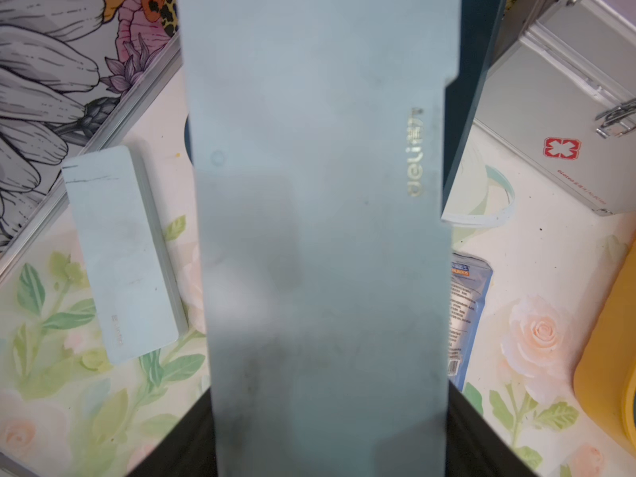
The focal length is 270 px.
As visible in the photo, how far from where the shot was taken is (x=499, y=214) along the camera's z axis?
331 millimetres

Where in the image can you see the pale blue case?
[321,247]

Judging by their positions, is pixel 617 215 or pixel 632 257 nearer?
pixel 632 257

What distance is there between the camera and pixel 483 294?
0.304 metres

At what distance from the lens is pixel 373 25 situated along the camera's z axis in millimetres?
60

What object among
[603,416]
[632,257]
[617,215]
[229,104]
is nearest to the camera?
[229,104]

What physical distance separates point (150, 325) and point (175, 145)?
18.2 cm

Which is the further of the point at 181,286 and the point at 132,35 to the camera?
the point at 132,35

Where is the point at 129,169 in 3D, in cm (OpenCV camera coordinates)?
(-18.9, -6.5, 28.2)

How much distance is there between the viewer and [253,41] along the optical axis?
0.203 feet

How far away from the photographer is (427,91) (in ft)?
0.200

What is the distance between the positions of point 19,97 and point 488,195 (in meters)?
0.508

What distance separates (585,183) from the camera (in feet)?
1.018

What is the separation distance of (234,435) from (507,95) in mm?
369

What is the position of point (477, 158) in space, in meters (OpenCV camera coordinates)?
(0.210, -0.099, 0.337)

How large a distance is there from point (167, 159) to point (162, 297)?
14.3cm

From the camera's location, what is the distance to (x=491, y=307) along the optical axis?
0.318 m

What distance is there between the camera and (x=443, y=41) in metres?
0.059
